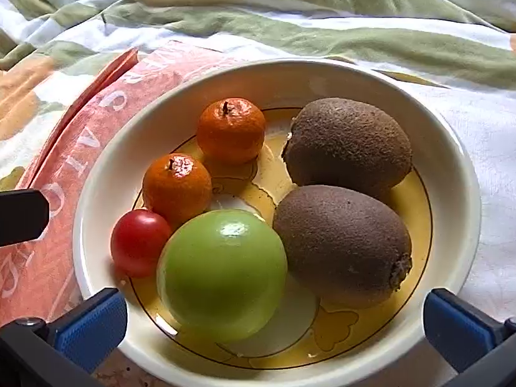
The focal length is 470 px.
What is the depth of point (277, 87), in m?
0.28
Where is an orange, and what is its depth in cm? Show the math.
Position in the image: (231, 126)
Opposite edges: (196, 131), (264, 131)
Size in the image = 264 - 196 = 68 px
Real size ≈ 3.8 cm
Depth = focal length × real size / size in the image = 470 × 3.8 / 68 = 26.3 cm
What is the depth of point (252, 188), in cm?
25.7
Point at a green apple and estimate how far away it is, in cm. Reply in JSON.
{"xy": [220, 270], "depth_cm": 17.7}
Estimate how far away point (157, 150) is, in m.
0.27
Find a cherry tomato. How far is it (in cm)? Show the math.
Position in the image: (141, 234)
Opposite edges: (124, 272), (150, 211)
Size in the image = √((150 - 124)² + (272 - 211)²) = 66 px
Real size ≈ 3.3 cm
Depth = focal length × real size / size in the image = 470 × 3.3 / 66 = 23.5 cm
